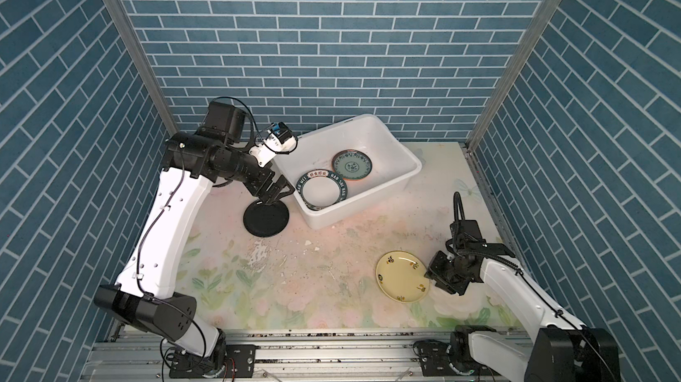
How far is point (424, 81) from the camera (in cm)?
105.3
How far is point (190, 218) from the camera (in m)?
0.45
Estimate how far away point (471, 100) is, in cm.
111.7
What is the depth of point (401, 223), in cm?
101.2
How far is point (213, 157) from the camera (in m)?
0.46
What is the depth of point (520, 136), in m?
0.99
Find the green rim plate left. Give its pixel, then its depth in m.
(320, 190), 1.068 m
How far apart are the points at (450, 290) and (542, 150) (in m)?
0.50
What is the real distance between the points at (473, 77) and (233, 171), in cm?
90.9
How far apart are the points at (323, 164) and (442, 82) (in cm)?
50.9
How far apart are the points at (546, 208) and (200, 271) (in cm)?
101.9
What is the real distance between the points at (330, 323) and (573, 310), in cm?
63.0
